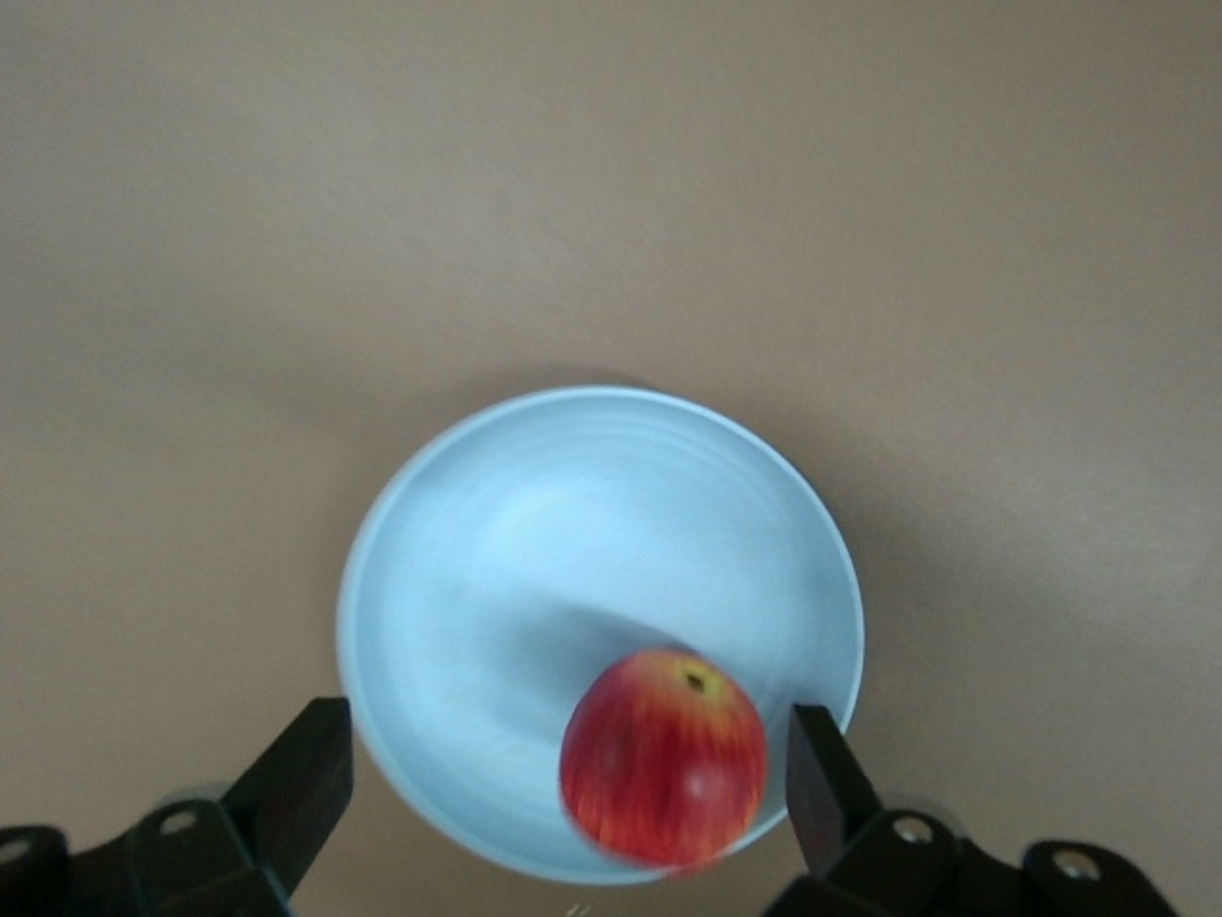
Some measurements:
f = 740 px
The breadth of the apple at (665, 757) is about 7.3 centimetres.
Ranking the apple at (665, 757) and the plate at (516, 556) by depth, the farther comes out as the plate.
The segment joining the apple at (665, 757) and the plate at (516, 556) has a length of 9.6 centimetres.
